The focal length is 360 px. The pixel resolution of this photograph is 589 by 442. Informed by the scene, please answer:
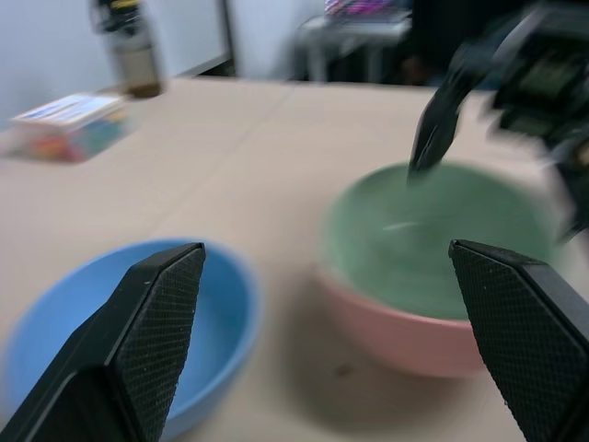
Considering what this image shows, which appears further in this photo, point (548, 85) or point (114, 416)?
point (548, 85)

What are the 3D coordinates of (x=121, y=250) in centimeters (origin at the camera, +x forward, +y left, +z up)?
(25.7, 12.3, -1.9)

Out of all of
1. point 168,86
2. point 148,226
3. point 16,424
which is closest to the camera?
point 16,424

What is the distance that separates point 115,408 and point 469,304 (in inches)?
3.25

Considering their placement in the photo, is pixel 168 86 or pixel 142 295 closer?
pixel 142 295

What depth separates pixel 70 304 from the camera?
23.2 centimetres

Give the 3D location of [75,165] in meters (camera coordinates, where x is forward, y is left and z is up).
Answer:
(0.487, 0.298, 0.079)

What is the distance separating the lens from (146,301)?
0.066 meters

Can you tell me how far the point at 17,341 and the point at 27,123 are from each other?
0.412 metres

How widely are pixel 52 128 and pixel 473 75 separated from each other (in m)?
0.506

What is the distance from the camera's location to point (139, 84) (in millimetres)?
686

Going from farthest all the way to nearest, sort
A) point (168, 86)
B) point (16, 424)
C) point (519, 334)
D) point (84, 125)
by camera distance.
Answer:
point (168, 86), point (84, 125), point (519, 334), point (16, 424)

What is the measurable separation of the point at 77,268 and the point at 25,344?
5.8 centimetres

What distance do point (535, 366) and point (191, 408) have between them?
150 mm

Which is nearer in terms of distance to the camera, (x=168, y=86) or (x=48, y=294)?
(x=48, y=294)

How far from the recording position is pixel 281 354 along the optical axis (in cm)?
23.5

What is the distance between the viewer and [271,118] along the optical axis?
1.909 ft

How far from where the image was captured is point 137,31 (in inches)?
25.27

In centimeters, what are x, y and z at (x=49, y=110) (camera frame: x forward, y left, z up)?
(50.5, 34.7, 15.9)

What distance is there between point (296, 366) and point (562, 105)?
0.211m

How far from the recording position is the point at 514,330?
0.239 ft

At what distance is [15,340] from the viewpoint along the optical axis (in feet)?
0.647

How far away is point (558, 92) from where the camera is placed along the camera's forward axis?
18.7 centimetres
